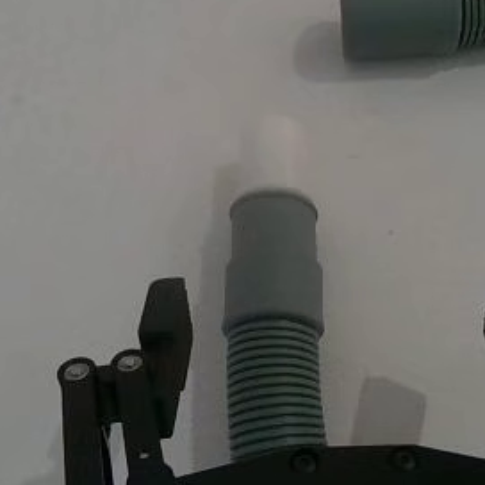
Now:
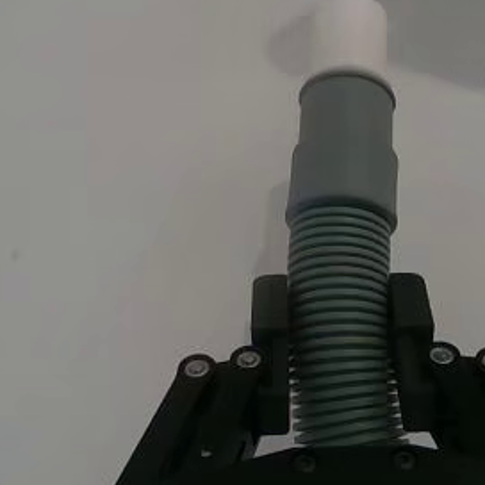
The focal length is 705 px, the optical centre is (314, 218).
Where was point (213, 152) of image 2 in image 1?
[251, 66]
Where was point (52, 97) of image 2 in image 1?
out of view
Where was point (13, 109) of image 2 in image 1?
out of view
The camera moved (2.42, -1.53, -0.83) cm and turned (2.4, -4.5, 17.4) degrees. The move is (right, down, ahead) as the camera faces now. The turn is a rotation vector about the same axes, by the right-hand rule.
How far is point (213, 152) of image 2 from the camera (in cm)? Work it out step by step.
Match in image 1: (251, 66)
Lens distortion: small
Corrected for the turn = (251, 66) rotated by (-2.4, 4.5, -17.4) degrees = (268, 114)
Parallax in x = 268 - 213 = 55 px
Pixels from centre = 268 - 314 = -46 px
Depth = (focal length * move right - pixels from centre * move ahead) / parallax = (705 * 2.42 - (-46) * (-0.83)) / 55 = (1706.1 - 38.18) / 55 = 1667.92 / 55 = 30.3 cm
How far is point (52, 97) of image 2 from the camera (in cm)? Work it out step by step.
Match in image 1: out of view, so can't triangulate
Depth by eye ≈ 35.5 cm
